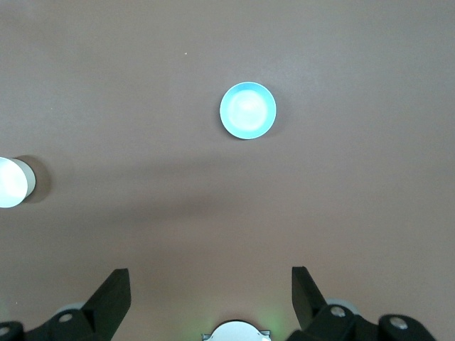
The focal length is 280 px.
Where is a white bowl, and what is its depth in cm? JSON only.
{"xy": [11, 182], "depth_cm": 61.6}
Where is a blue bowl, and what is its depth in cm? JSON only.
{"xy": [247, 110], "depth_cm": 62.0}
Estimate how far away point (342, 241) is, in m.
0.684
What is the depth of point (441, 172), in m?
0.643
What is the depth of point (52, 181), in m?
0.671
